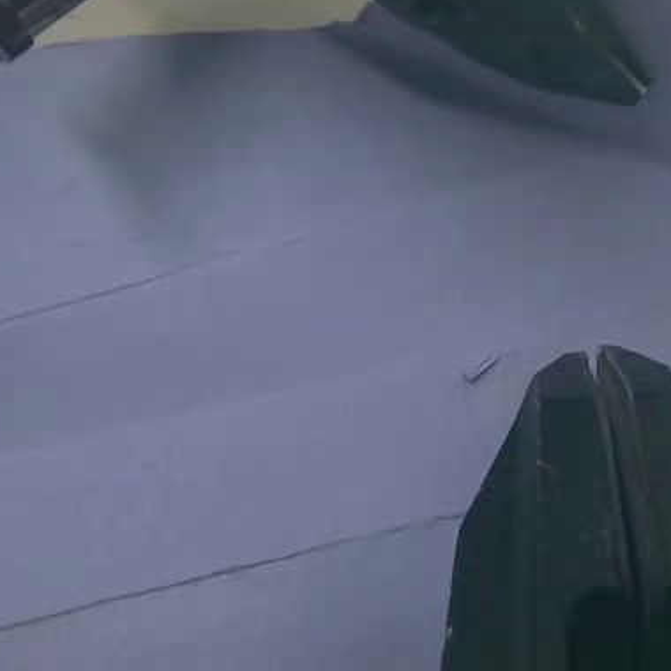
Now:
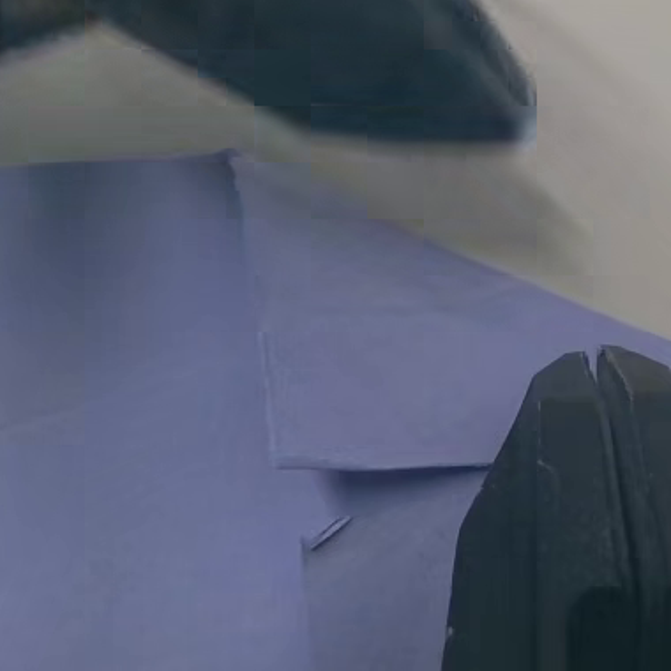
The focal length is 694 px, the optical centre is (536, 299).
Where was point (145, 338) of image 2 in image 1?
[237, 214]
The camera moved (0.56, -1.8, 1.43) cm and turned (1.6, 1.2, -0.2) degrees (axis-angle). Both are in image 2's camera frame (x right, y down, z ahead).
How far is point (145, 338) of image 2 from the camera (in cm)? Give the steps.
In image 1: (237, 214)
Lens distortion: small
Without the rotation = (237, 214) rotated by (-1.6, -1.2, 0.2) degrees = (221, 232)
Disparity in y = 232 - 338 = -106 px
Pixels from centre = 232 - 299 = -67 px
Depth = (focal length * move down - pixels from centre * move ahead) / disparity = (694 * (-1.8) - (-67) * 1.43) / (-106) = (-1249.2 - (-95.81)) / (-106) = -1153.39 / (-106) = 10.9 cm
